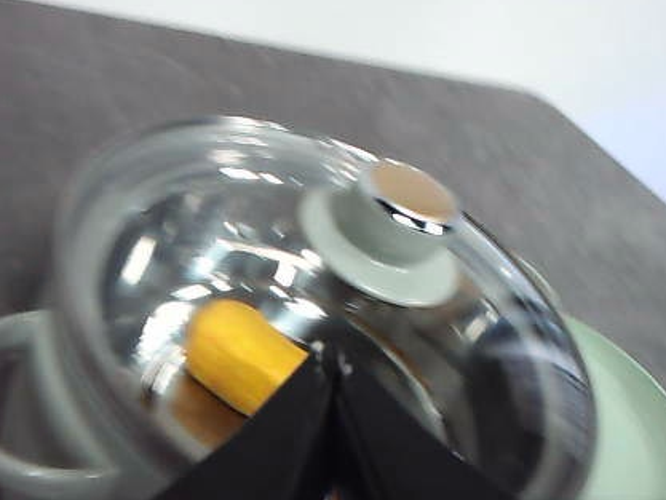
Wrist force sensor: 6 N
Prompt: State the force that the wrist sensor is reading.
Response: 6 N

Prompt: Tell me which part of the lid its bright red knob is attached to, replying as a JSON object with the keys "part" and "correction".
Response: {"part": "the top of the lid", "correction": "The knob is not bright red; it is pale green with a shiny brownish top."}

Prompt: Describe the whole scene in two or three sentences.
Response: A pot with a clear lid sits on a dark grey surface, with a yellow object visible near the dark gripper. A pale green round item is partly in view at the right edge. The background beyond the surface is white, and the picture is somewhat blurry.

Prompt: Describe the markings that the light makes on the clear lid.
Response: The lid is dotted with many bright white streaks and spots of reflected light.

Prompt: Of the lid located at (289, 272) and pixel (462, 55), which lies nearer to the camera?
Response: lid located at (289, 272)

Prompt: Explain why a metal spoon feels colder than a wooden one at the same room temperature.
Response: Metal conducts heat away from your hand faster than wood does.

